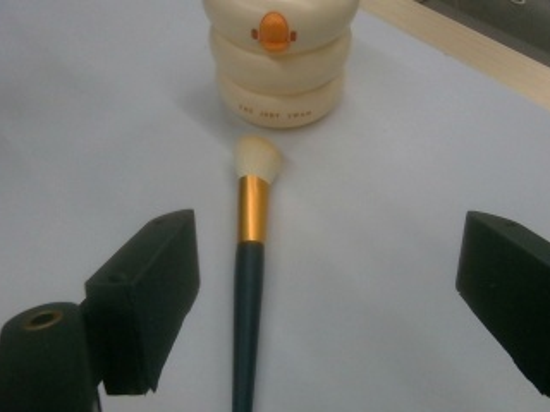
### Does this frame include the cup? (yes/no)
Yes

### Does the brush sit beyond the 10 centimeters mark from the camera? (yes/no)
Yes

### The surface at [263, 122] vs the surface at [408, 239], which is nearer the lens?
The surface at [408, 239]

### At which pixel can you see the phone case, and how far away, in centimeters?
No phone case in view, so I can't say.

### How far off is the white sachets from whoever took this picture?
I can't find the white sachets in this picture.

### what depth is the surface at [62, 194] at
26 centimeters

